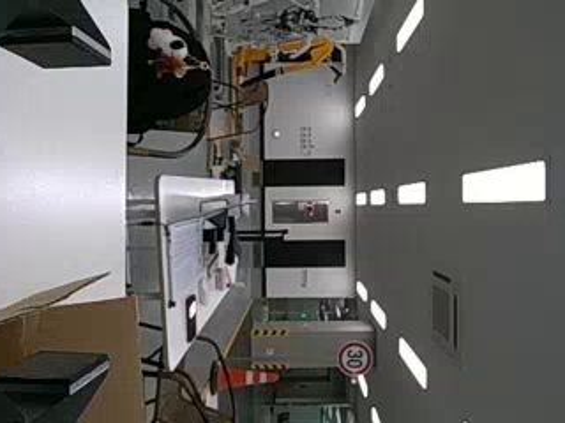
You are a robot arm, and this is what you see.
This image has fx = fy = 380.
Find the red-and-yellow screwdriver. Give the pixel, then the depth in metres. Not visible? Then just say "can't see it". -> can't see it
